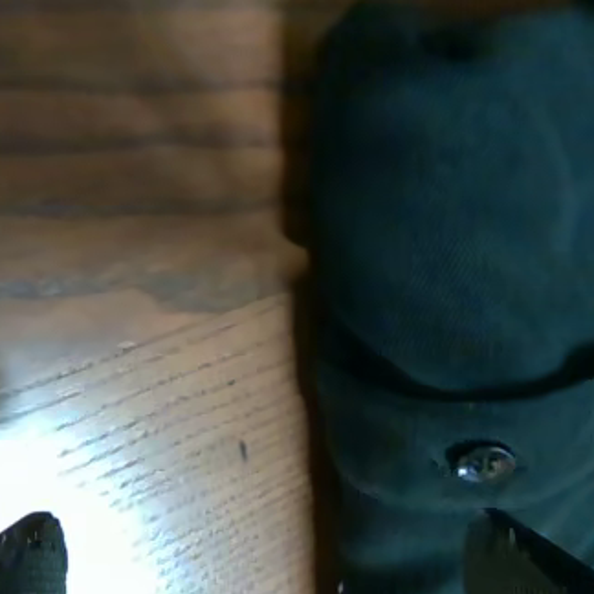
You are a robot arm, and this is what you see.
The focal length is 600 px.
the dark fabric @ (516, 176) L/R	right
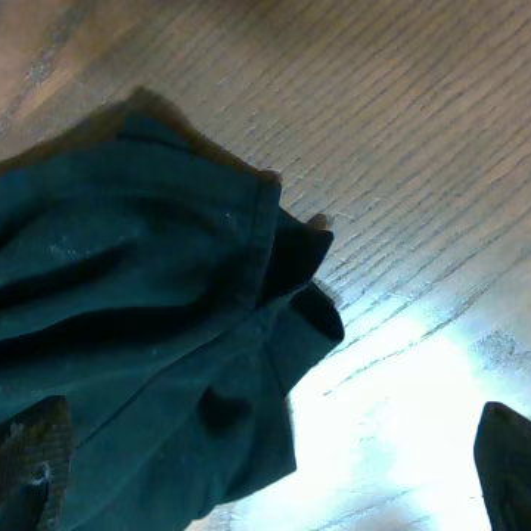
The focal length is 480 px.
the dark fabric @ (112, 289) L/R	left
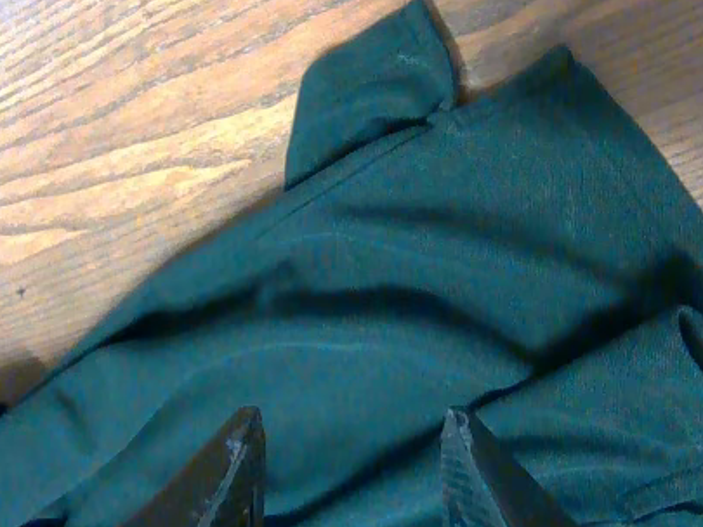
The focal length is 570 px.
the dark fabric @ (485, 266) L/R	right
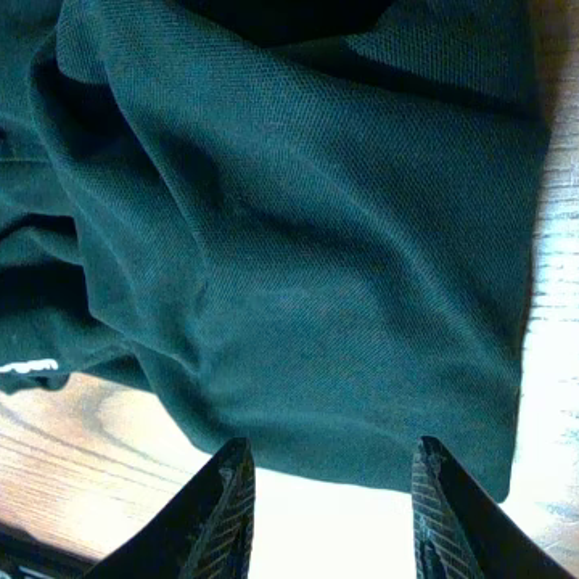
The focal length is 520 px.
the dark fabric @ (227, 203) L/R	left
